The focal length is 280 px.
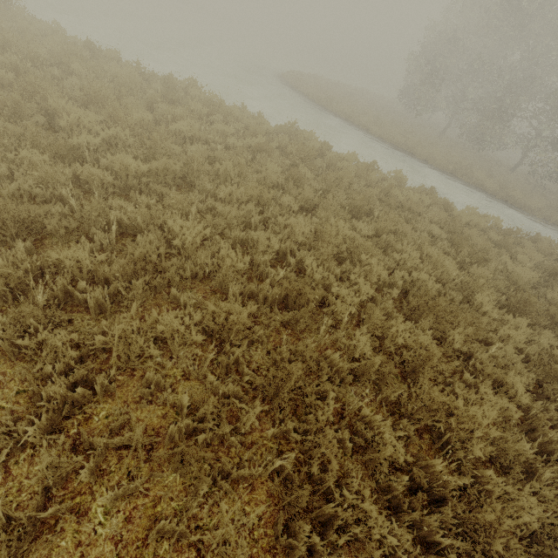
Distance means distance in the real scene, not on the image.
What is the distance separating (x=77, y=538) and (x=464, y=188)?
1925 centimetres

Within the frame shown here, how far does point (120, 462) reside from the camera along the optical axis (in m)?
2.45

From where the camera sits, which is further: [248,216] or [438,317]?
[248,216]

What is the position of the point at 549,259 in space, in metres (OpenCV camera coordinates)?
(9.36, -0.68, 9.65)

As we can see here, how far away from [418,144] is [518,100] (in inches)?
303

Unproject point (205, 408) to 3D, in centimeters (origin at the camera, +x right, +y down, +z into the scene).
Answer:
(-69, 122, 262)

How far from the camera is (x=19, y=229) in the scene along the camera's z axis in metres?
3.62

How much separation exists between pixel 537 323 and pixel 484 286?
124 cm

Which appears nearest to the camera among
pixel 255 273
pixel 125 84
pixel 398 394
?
pixel 398 394

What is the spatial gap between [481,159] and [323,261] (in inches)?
970

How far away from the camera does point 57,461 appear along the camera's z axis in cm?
212

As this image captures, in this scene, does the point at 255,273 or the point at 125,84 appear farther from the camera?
the point at 125,84

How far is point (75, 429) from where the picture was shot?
251 centimetres

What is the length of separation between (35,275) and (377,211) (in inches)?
299

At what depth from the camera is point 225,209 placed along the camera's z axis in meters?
5.18

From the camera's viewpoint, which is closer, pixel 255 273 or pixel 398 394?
pixel 398 394

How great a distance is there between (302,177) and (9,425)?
7.50 m

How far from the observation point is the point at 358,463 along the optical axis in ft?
10.1

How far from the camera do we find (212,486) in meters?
2.53

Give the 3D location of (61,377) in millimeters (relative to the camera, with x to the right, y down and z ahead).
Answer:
(-1910, 861, 2449)

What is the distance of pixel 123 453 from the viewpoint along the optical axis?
2498 mm

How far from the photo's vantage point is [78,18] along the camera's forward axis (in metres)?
16.6

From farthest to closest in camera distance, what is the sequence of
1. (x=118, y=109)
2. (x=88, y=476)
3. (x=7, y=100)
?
(x=118, y=109) > (x=7, y=100) > (x=88, y=476)
